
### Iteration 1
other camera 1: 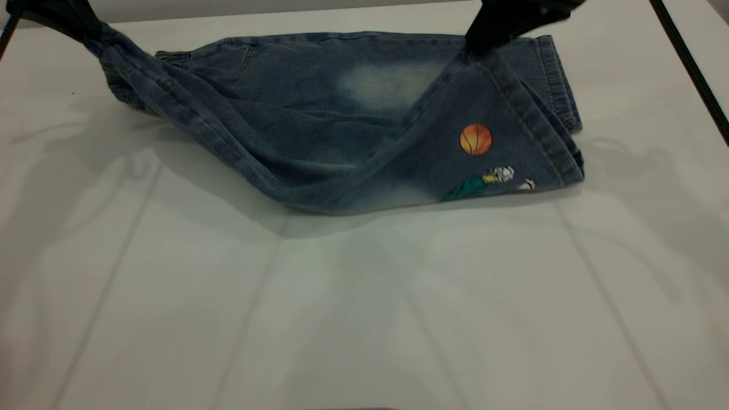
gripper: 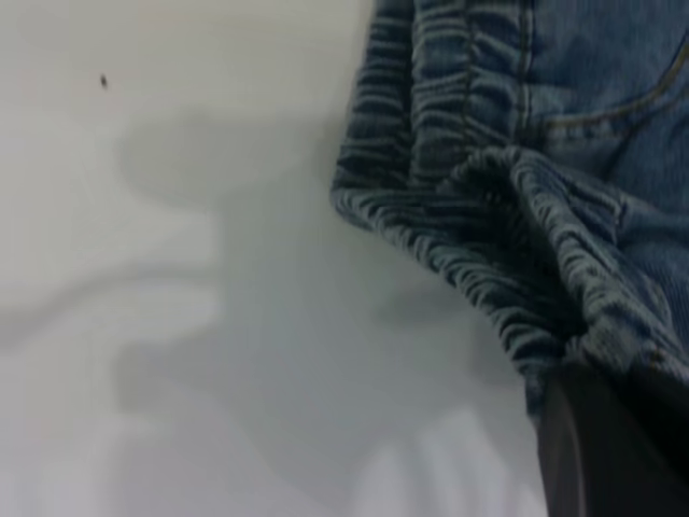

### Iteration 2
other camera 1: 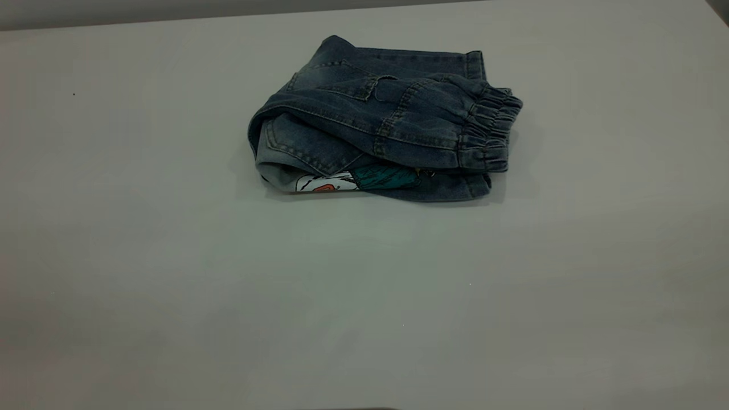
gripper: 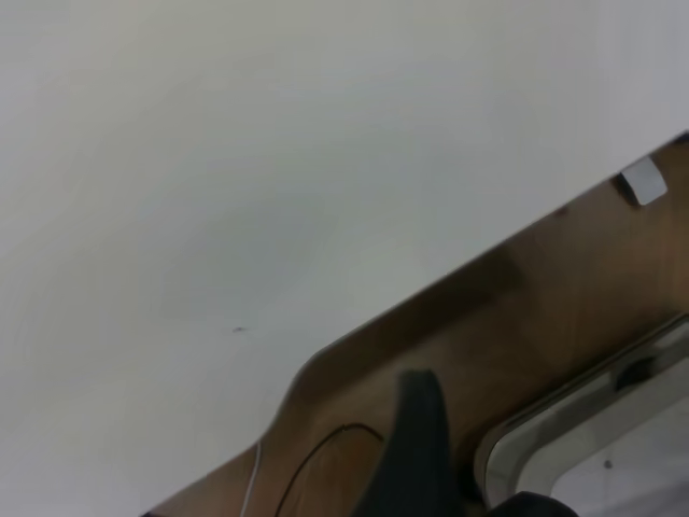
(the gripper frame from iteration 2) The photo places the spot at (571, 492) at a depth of 46 centimetres.
